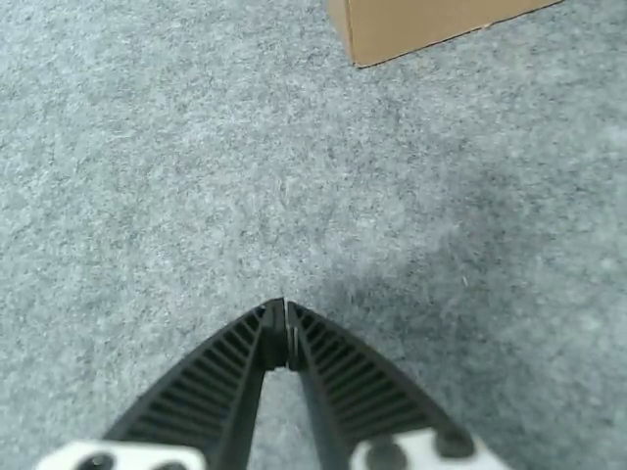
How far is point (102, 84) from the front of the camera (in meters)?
0.247

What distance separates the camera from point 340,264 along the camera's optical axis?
181mm

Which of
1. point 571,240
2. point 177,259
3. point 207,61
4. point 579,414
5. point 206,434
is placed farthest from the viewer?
point 207,61

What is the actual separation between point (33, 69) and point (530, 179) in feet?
0.914

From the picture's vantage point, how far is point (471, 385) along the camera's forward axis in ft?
0.508

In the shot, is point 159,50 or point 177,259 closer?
point 177,259

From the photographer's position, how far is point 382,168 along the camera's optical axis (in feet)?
0.641

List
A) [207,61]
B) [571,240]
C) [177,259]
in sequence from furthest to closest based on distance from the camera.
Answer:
[207,61], [177,259], [571,240]

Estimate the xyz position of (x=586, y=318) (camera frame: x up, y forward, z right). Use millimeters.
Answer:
(-30, 157, 97)

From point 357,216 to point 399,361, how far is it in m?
0.061

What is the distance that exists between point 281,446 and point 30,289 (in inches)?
5.28

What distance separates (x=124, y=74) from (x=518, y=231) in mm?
218

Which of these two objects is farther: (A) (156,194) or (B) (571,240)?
(A) (156,194)

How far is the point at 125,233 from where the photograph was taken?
204 millimetres

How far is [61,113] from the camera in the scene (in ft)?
0.798

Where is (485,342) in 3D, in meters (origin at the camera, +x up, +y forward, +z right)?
(-0.039, 0.160, 0.062)

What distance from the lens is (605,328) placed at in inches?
6.10

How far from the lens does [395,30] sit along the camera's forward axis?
205 millimetres

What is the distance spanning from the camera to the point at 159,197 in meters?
0.209

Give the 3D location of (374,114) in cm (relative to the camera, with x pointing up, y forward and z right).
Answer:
(5.7, 20.8, 2.9)

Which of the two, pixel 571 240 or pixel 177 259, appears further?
pixel 177 259

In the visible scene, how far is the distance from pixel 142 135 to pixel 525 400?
0.676ft

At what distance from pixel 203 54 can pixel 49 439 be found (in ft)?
0.648
